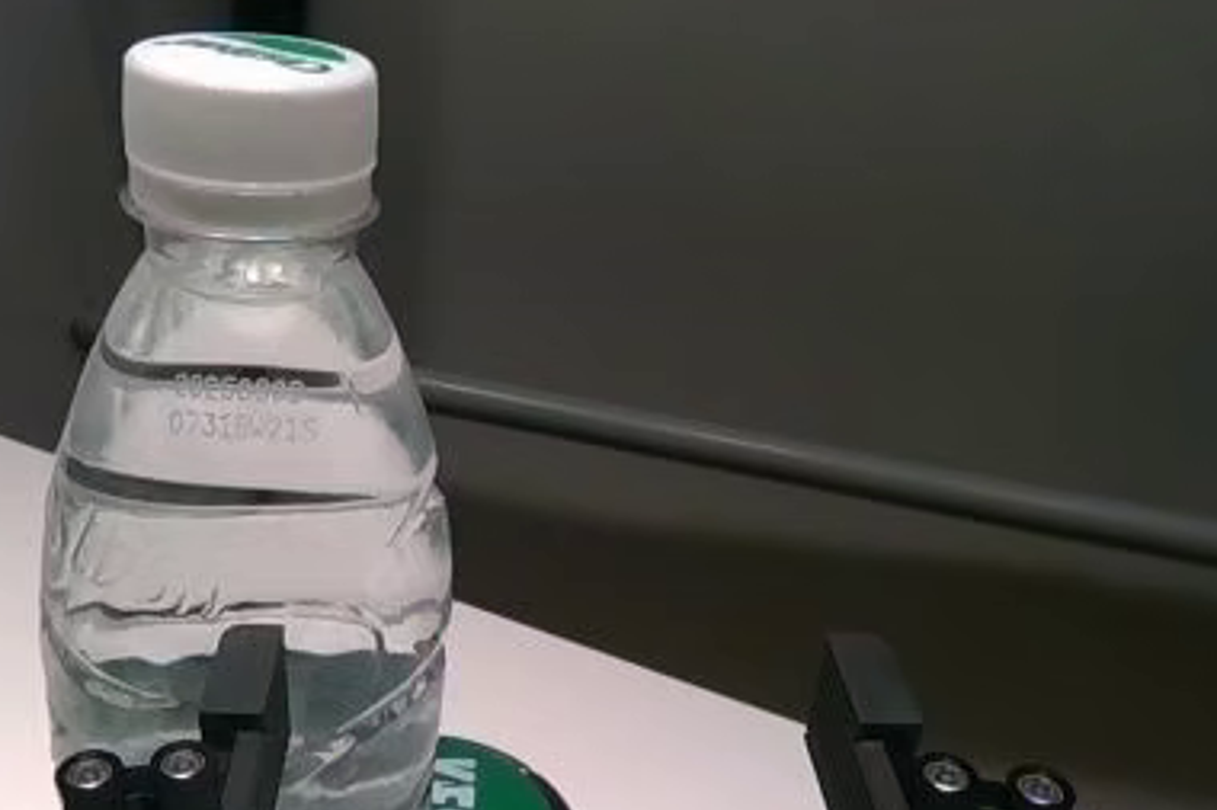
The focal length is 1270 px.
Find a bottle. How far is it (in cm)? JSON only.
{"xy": [245, 526], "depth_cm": 16.6}
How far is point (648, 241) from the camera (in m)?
0.842
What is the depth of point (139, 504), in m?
0.166
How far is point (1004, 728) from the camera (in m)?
0.934
